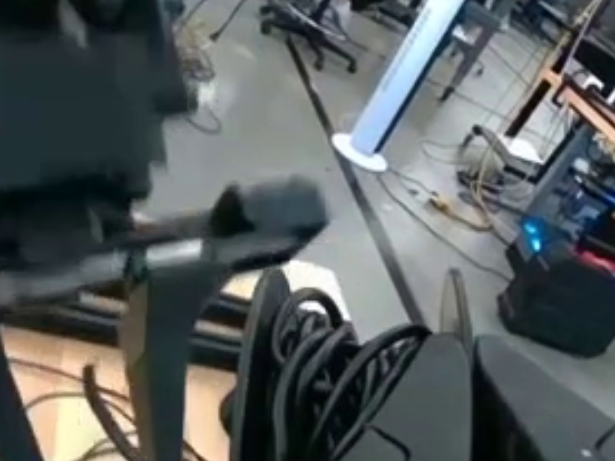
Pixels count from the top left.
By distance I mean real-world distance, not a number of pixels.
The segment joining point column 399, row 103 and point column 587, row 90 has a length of 0.99 m.
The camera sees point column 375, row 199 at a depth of 3.19 m.
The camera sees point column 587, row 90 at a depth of 3.51 m.
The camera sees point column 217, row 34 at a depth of 3.82 m.
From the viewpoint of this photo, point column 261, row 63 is 3.93 m away.
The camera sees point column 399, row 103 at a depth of 3.38 m.
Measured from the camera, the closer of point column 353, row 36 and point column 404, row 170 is point column 404, row 170.
